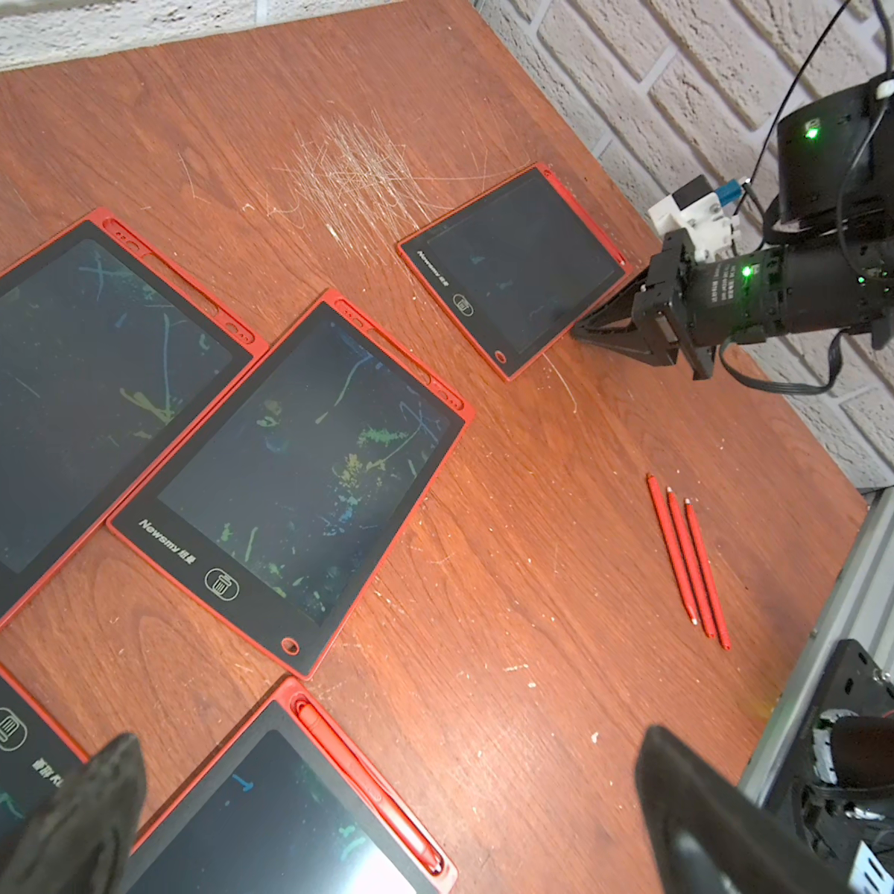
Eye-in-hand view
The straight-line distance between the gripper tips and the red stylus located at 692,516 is 41.9 cm.
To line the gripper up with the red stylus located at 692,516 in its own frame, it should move 25.3 cm right and 14.7 cm down.
